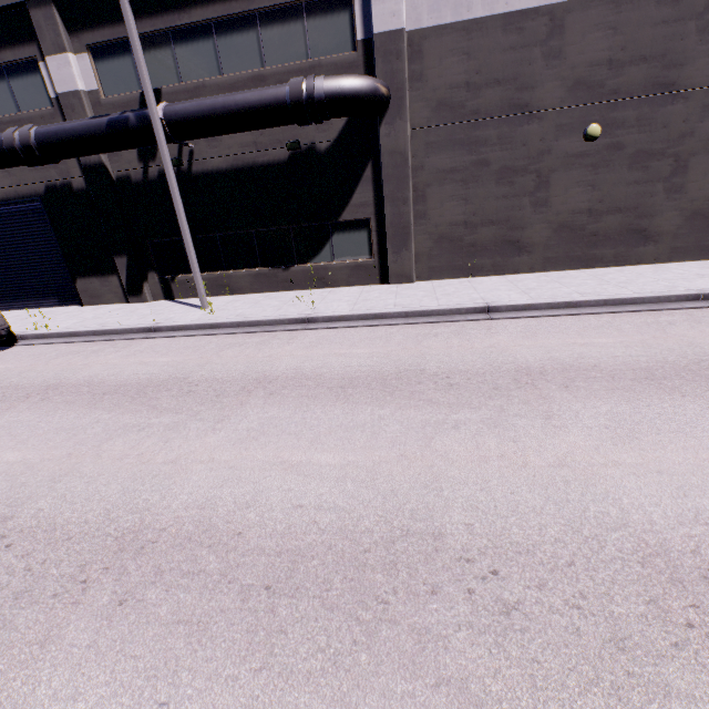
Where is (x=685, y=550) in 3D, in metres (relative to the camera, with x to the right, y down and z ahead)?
(2.83, 1.67, 3.04)

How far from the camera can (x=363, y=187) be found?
12344mm

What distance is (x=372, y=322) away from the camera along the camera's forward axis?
32.0 feet

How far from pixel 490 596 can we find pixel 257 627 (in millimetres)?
1869

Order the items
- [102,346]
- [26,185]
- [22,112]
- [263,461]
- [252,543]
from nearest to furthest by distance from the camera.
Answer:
[252,543], [263,461], [102,346], [22,112], [26,185]

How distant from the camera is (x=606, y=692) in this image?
88.0 inches

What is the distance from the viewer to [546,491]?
378cm

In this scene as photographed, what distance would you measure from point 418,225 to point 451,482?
1052cm

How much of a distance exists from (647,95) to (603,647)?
1424cm

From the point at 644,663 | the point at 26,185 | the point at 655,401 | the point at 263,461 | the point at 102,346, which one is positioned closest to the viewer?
the point at 644,663

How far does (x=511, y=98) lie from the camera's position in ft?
35.6

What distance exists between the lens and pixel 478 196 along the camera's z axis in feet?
39.3

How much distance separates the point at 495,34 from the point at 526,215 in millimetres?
5188

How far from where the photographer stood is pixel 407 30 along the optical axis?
10.6 m

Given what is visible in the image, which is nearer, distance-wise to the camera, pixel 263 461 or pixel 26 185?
pixel 263 461

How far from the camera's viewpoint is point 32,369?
9.22m

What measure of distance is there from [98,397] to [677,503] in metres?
9.18

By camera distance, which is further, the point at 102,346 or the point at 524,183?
the point at 524,183

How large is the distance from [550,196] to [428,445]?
36.0 feet

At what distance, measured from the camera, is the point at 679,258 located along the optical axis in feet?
39.0

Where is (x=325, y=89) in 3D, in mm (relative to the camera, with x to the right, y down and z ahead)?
(-840, -7595, 10148)

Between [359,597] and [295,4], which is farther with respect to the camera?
[295,4]

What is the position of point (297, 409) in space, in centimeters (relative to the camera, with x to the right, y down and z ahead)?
(-95, 92, 593)
